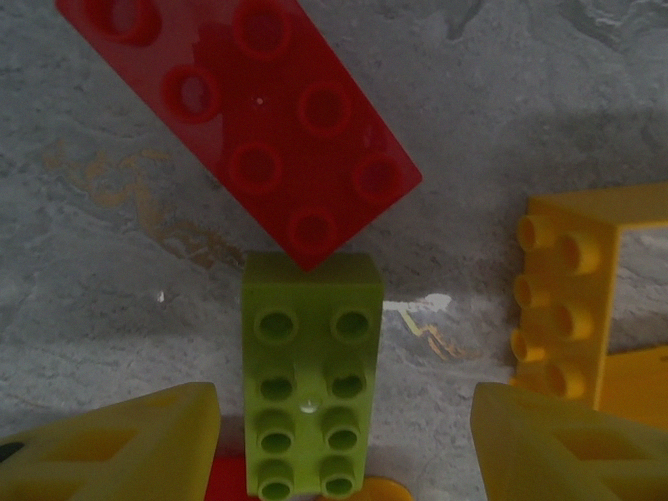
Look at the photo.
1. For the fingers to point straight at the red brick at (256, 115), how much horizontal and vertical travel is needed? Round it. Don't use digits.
two centimetres left, then six centimetres up
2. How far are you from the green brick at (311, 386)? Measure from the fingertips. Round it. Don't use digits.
one centimetre
